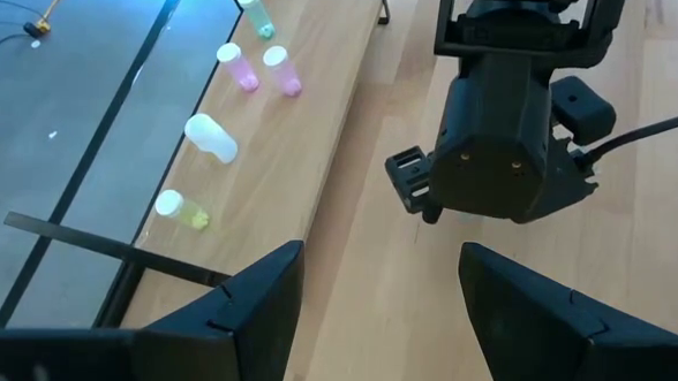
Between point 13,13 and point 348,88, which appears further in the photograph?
point 13,13

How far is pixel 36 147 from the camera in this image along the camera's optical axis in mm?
1844

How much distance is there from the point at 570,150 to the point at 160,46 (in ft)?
6.894

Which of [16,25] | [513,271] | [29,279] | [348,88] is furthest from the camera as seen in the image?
[16,25]

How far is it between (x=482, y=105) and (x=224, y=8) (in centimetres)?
207.5

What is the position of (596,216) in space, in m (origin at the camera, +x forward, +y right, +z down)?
(0.374, 0.266, 0.027)

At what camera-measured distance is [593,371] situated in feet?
0.177

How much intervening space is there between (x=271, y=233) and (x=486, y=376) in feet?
0.840

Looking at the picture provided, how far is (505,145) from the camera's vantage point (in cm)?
17.2

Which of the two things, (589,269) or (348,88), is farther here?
(348,88)

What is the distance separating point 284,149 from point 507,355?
380 millimetres

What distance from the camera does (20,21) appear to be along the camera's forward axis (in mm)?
2253

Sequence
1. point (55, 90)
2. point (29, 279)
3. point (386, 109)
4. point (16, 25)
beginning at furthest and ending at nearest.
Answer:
point (16, 25)
point (55, 90)
point (29, 279)
point (386, 109)

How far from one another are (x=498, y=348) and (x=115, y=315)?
481 mm

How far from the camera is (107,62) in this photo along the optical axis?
1968 millimetres

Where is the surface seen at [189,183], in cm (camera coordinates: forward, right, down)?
(44.6, -17.7, -0.8)

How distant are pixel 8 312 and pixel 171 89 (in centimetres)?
113.9

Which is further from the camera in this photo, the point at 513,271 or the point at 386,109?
the point at 386,109

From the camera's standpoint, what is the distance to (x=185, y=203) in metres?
0.382

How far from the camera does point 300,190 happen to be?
413 mm

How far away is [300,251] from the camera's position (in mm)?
99

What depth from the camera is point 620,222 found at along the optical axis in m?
0.367

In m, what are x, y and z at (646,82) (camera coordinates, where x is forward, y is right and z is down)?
(0.415, 0.351, -0.124)
